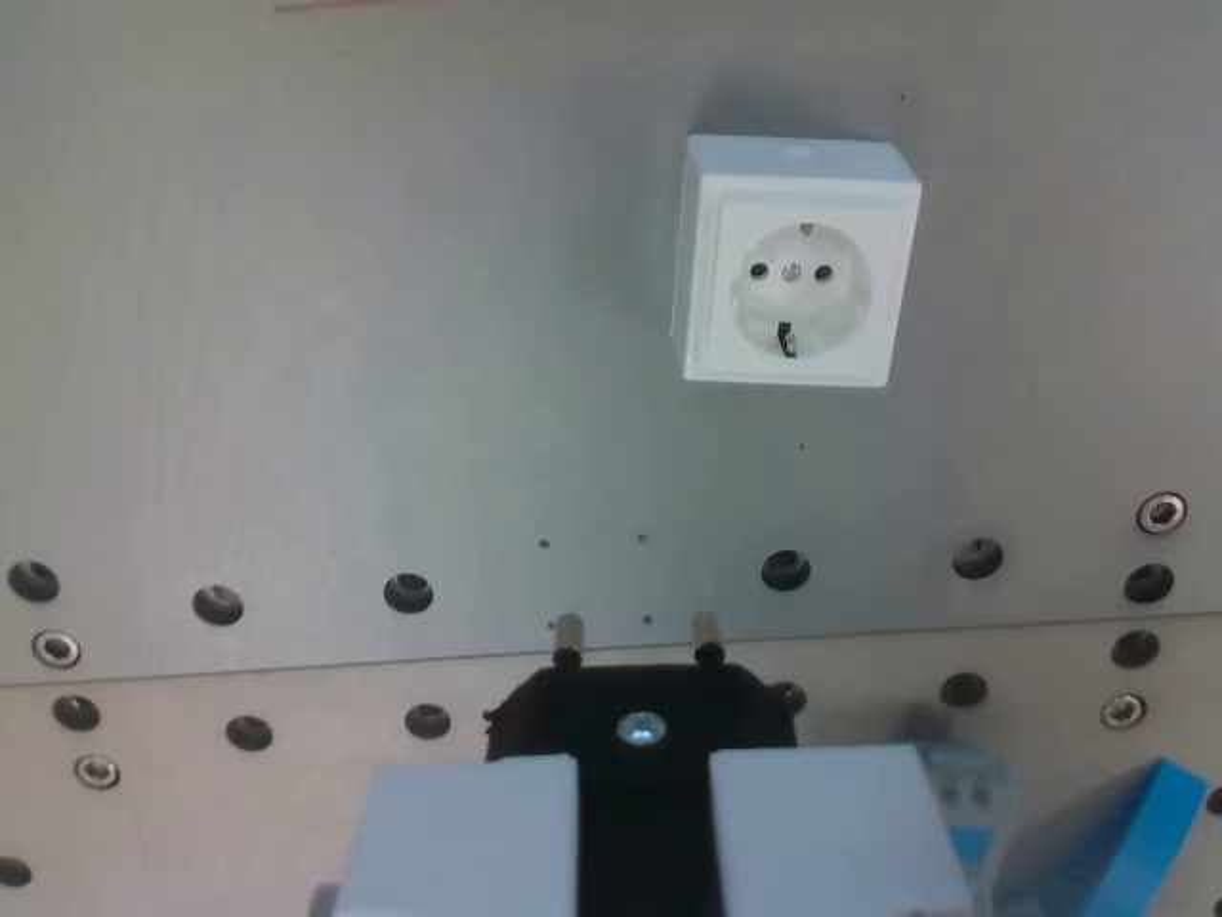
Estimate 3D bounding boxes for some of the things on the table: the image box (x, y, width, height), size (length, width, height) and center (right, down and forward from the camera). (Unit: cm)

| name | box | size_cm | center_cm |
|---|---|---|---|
| white power socket | [672, 136, 248, 252] | [6.2, 6.0, 5.7] | [4.9, -6.0, 33.6] |

